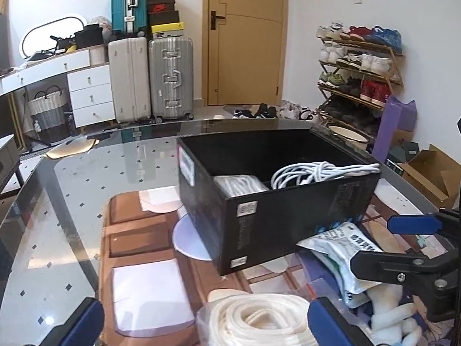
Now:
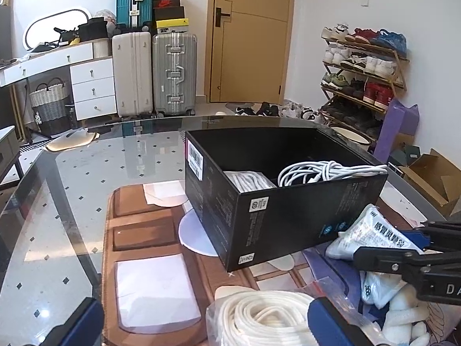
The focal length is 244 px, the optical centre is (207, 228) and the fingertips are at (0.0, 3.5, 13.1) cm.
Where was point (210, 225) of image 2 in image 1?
[203, 230]
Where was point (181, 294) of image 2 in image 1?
[175, 298]
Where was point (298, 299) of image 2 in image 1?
[289, 302]
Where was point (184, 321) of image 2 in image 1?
[178, 324]
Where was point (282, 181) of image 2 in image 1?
[275, 184]
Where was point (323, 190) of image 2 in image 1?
[314, 192]
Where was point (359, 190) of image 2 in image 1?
[351, 190]
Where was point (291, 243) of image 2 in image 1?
[284, 245]
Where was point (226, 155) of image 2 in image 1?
[217, 160]
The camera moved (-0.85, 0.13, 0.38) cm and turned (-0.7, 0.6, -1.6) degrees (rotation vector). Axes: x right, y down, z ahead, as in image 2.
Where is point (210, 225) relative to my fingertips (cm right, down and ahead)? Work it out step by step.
Match in image 1: (203, 230)
Lens distortion: too large to triangulate
Depth ≈ 20.8 cm
Right of the camera = (x − centre x) × depth ÷ focal length = (210 − 207) × 20.8 ÷ 244 = 0.3 cm
Down from the camera = (y − centre y) × depth ÷ focal length = (225 − 228) × 20.8 ÷ 244 = -0.3 cm
From the fingertips = (right, down, depth) − fingertips = (0.3, -0.3, 20.8) − (0.0, 3.5, 13.1) = (0.3, -3.8, 7.7) cm
Is that point where the fingertips would close? no
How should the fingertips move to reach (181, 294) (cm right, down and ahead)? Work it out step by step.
Match in image 1: (175, 298)
Lens distortion: too large to triangulate
Depth ≈ 17.4 cm
Right of the camera ≈ -1.8 cm
Down from the camera ≈ 4.9 cm
From the fingertips = (right, down, depth) − fingertips = (-1.8, 4.9, 17.4) − (0.0, 3.5, 13.1) = (-1.8, 1.4, 4.3) cm
Is that point where the fingertips would close? no
